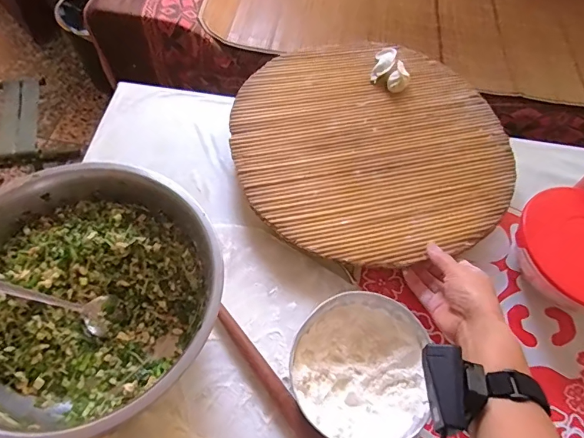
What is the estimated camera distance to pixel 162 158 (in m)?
0.636

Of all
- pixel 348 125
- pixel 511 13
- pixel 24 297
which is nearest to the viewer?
pixel 24 297

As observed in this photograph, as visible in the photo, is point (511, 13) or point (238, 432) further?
point (511, 13)

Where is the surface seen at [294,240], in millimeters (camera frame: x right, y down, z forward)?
(3, 26, 520)

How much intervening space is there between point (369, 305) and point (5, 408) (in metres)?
0.364

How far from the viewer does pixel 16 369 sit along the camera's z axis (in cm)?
43.0

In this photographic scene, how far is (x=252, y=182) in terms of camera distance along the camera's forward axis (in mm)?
558

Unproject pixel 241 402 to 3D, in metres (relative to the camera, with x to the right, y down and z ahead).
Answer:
(-0.054, 0.196, 0.454)

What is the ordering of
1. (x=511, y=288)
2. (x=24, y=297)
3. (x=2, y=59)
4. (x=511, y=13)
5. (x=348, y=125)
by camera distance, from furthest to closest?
(x=2, y=59) → (x=511, y=13) → (x=348, y=125) → (x=511, y=288) → (x=24, y=297)

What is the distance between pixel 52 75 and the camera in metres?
1.502

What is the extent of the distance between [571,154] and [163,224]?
655 millimetres

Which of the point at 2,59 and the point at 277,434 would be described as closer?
the point at 277,434

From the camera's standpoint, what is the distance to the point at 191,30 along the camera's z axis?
3.254 feet

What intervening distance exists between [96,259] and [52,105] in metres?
1.228

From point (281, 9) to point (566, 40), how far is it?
0.806 metres

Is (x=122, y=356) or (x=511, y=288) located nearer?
(x=122, y=356)

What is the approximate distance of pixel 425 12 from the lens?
1174 millimetres

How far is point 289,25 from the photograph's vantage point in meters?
1.098

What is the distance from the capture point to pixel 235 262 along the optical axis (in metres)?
0.538

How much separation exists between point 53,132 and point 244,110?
1041 millimetres

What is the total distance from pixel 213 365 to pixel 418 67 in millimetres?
562

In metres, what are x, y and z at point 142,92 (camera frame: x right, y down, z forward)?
(-0.244, -0.206, 0.692)

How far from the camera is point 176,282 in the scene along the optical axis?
0.483m
